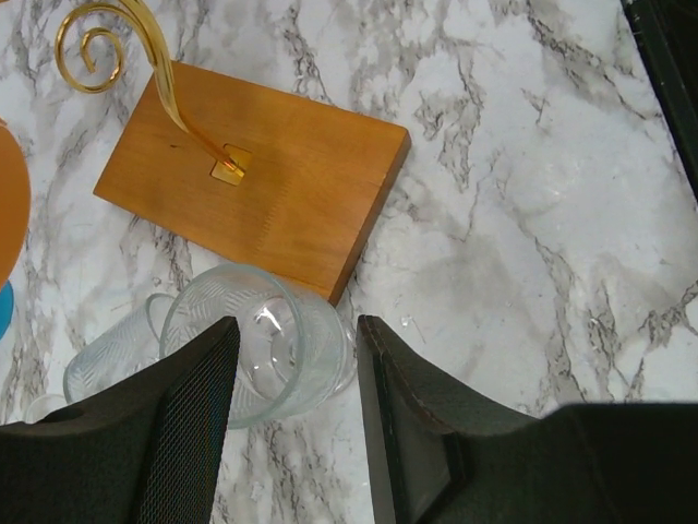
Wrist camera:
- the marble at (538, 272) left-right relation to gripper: right
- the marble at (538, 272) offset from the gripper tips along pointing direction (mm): 88
